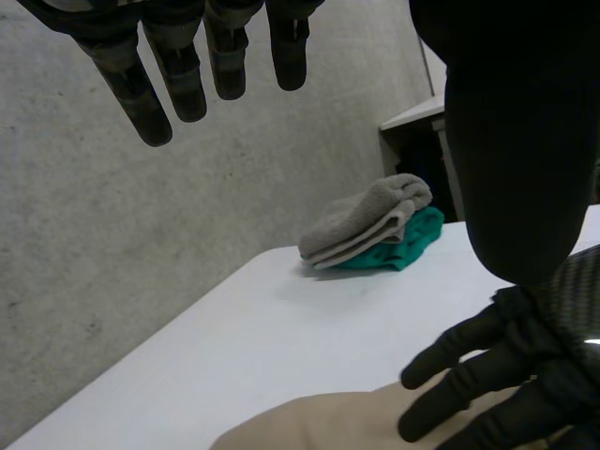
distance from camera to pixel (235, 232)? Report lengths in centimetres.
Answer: 89.3 centimetres, roughly.
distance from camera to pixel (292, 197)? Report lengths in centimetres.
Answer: 108.9 centimetres, roughly.
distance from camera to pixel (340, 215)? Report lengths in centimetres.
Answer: 61.0 centimetres, roughly.
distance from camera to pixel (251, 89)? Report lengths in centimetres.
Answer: 100.2 centimetres, roughly.
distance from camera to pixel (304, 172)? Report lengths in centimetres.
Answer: 115.8 centimetres, roughly.
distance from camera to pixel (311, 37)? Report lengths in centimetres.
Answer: 129.1 centimetres, roughly.
